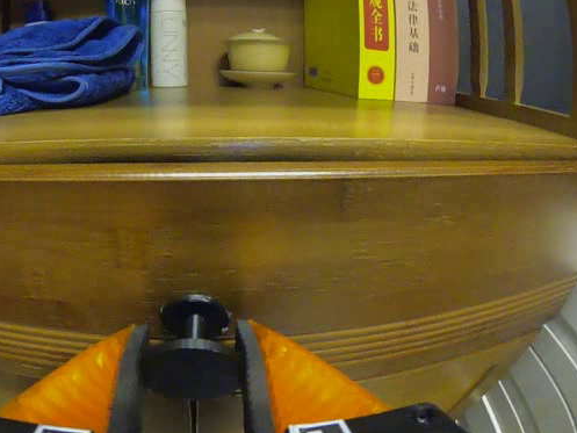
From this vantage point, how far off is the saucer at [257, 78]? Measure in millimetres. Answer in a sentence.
That's 398mm.
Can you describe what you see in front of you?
A wooden cabinet or shelf fills the view, with a blue cloth, some bottles, a pale lidded cup on a saucer and a few thick books on top. Below them is a wooden front with a round dark knob. Your two orange gripper fingers are on either side of the knob.
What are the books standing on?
A glossy brown wooden surface
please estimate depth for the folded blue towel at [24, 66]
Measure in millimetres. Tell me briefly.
Maybe 185mm.
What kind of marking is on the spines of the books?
Chinese characters
